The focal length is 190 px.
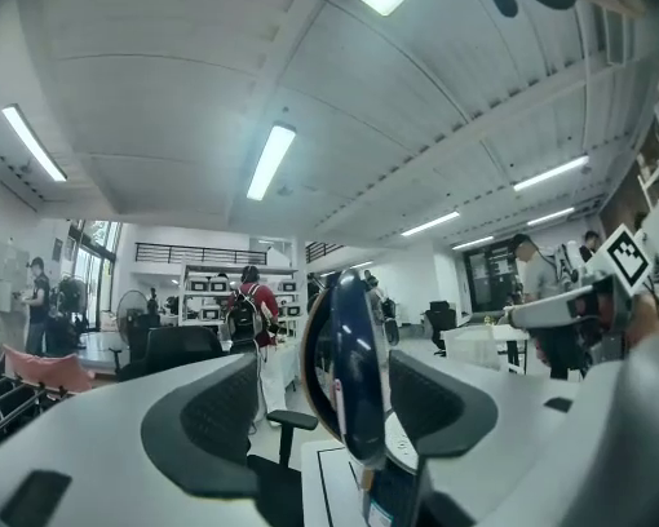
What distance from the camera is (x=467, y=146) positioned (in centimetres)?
171.4

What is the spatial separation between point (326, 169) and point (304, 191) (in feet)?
1.923

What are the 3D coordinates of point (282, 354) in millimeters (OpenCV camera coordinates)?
(-562, 1093, 2173)

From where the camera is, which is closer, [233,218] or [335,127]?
[335,127]

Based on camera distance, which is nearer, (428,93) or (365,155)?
(428,93)

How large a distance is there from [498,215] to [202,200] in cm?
624.1

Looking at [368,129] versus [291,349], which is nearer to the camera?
[368,129]

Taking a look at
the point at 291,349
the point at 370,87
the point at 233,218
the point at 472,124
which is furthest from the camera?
the point at 233,218

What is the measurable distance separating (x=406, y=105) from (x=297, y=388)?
3.595 metres

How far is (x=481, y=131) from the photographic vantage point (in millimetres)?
1485

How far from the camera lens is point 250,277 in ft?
6.611

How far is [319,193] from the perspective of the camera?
290.1 centimetres

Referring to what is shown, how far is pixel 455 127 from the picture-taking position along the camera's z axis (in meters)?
1.637

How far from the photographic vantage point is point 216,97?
1175 millimetres

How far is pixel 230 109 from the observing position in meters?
1.322

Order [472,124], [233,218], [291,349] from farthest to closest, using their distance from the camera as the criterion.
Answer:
[233,218] > [291,349] > [472,124]

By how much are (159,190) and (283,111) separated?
2160 mm

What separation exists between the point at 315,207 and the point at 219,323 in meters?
2.422

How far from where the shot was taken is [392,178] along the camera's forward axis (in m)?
2.510

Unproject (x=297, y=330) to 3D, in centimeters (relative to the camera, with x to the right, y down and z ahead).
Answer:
(-58.7, 124.0, 348.8)

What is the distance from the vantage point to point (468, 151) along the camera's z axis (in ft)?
6.498

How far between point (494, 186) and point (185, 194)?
507.5 centimetres

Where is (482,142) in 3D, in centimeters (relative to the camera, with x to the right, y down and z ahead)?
(188.4, -148.0, 179.4)
